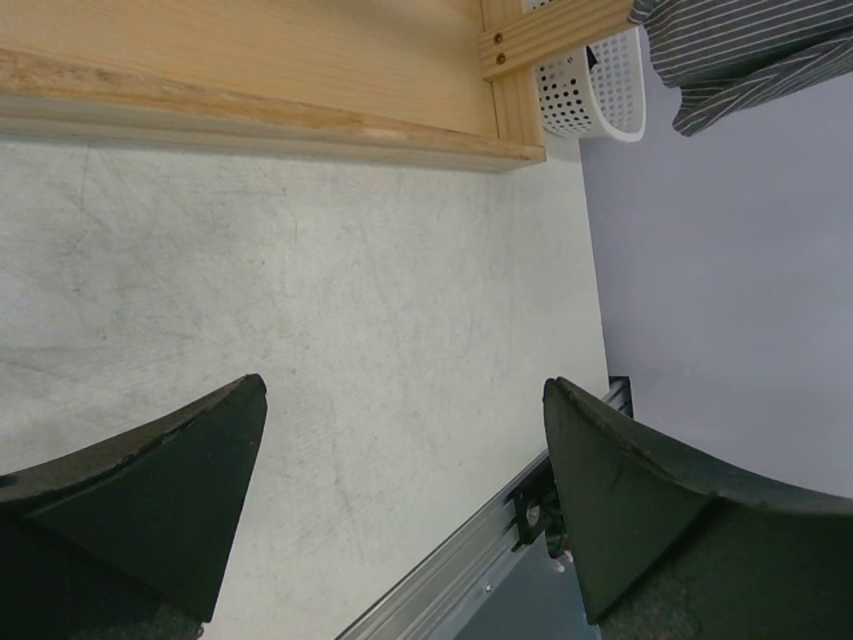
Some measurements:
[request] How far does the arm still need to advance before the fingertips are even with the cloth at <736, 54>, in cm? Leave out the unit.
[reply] 30.5
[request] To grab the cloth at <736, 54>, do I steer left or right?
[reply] right
